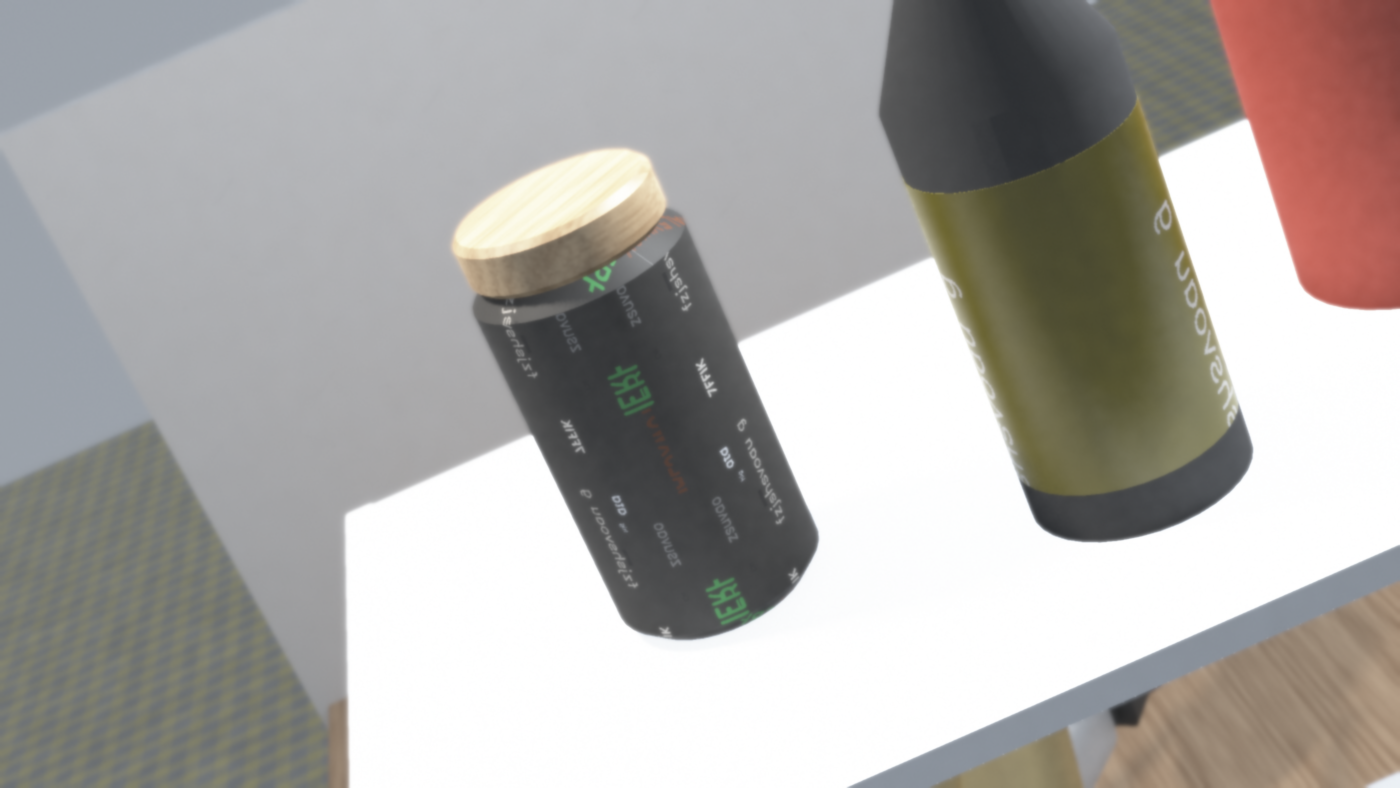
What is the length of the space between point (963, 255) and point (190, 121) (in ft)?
4.274

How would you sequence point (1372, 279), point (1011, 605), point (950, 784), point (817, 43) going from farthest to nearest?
point (817, 43)
point (950, 784)
point (1372, 279)
point (1011, 605)

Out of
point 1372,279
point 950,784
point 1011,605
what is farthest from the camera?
point 950,784

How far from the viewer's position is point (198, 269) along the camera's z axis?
179.2cm

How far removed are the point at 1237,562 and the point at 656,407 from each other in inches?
5.92

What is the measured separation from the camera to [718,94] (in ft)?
5.929

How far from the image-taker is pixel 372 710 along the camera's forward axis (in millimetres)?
645

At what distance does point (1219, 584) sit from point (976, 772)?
47.6 cm

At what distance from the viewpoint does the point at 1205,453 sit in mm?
562

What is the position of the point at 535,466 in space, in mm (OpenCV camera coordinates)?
(-56, 25, 754)

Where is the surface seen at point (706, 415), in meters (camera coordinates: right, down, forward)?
(0.002, 0.006, 0.580)

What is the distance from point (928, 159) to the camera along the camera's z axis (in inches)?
21.03

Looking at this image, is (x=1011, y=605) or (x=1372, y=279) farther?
(x=1372, y=279)

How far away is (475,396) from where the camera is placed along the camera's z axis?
6.130 feet

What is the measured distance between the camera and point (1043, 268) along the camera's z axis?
0.536 m

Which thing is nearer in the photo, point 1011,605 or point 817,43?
point 1011,605

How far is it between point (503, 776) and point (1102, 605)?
16.3 cm

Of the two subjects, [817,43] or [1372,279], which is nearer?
[1372,279]

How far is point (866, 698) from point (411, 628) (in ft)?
0.607

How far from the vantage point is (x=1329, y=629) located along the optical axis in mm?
1487

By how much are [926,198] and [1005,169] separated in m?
0.025

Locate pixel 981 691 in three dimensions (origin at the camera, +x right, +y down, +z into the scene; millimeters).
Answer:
(68, 72, 535)

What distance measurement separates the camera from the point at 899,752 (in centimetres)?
52.6
